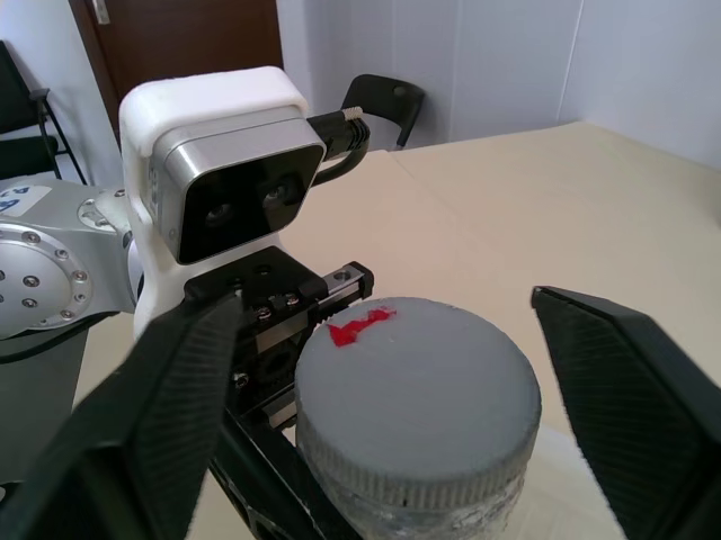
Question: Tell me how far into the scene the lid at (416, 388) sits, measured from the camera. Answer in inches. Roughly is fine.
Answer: 3

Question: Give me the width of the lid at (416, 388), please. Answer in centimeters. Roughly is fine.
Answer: 4

